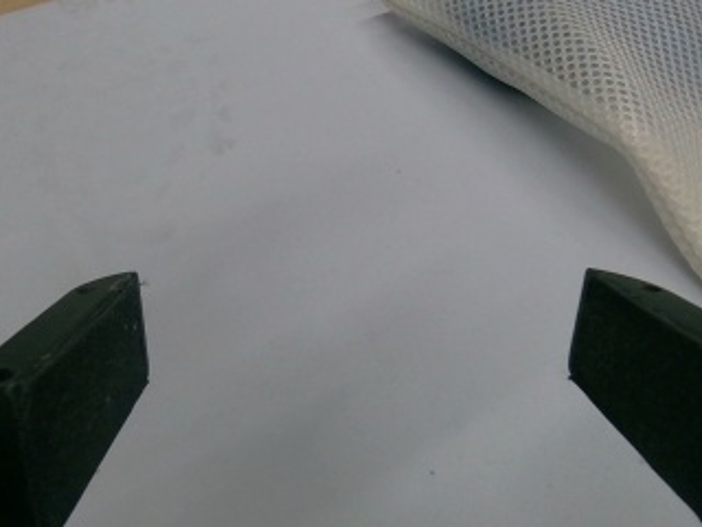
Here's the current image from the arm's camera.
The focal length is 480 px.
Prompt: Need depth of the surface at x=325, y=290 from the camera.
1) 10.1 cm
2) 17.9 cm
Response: 2)

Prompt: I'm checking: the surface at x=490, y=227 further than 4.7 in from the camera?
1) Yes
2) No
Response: 1)

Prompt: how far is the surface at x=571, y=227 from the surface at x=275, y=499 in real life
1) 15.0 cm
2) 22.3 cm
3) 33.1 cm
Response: 1)

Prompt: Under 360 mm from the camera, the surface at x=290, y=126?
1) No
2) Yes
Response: 2)

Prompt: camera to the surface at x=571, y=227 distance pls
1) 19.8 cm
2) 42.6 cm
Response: 1)

